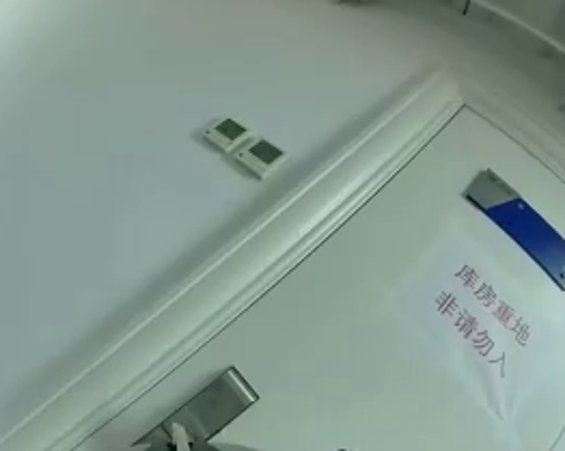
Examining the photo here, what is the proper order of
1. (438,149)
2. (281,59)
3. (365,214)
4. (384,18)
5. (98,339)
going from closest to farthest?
(98,339), (365,214), (438,149), (281,59), (384,18)

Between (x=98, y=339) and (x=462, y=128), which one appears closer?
(x=98, y=339)

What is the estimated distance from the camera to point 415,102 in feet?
2.642

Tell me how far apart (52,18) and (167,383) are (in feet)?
5.847

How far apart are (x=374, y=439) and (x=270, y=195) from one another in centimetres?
46.7

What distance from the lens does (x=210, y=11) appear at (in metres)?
1.107

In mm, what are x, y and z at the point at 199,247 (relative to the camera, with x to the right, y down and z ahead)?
(-153, 38, 602)

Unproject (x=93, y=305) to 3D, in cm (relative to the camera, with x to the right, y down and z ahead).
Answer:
(-34.9, 14.5, 53.1)

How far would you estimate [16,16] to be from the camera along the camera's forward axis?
54.77 inches

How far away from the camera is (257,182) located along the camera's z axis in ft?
2.254

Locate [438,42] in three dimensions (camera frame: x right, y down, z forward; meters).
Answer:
(0.511, -0.575, 1.015)

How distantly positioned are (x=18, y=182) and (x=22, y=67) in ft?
2.352

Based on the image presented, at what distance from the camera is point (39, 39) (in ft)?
3.770

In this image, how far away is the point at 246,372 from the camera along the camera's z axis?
497 millimetres

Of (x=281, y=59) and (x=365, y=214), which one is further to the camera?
(x=281, y=59)

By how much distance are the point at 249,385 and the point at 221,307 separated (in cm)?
14.0

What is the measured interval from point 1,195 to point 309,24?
1061mm

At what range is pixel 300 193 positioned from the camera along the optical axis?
645 mm

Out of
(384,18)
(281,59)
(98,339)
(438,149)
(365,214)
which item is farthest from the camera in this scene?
(384,18)

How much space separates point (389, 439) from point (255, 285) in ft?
1.089

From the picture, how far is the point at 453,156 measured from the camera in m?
0.760

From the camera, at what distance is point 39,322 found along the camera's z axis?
503 mm

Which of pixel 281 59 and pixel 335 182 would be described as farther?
pixel 281 59
